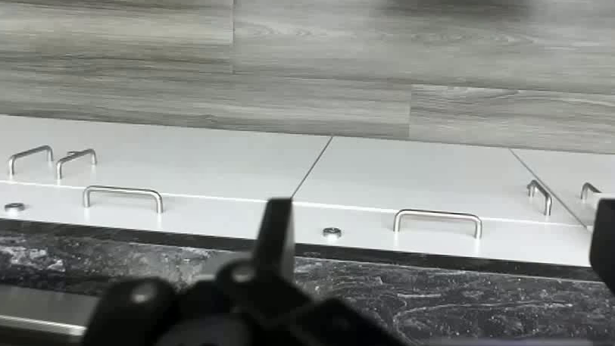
Compute the depth of the point at (225, 12) in camera coordinates. Use metres. Reply in plain English. The depth is 1.4 metres.
depth from camera for the point at (203, 120)
Use metres. Reply in plain English. Close to 1.4 metres.
What's the camera's distance to the point at (284, 76)? Use metres. Reply in plain English. About 1.4 metres.
How far does the point at (170, 233) lie from the point of view of this shot? Use metres. Reply in plain English. It's roughly 0.7 metres from the lens.
How long would a straight line from the point at (298, 14) to the point at (312, 60) be? Use metres. Reply in plain English. Around 0.1 metres, point to point.
Can you tell how far the point at (298, 14) is from the camera? Use metres. Reply in plain English. The point at (298, 14) sits about 1.3 metres away.
What's the z-distance of the point at (55, 79) from the camera? Use metres. Reply in plain English. Approximately 1.5 metres.
Depth of the point at (312, 60) from the viewer? Use metres. Reply in plain English. Depth: 1.4 metres.
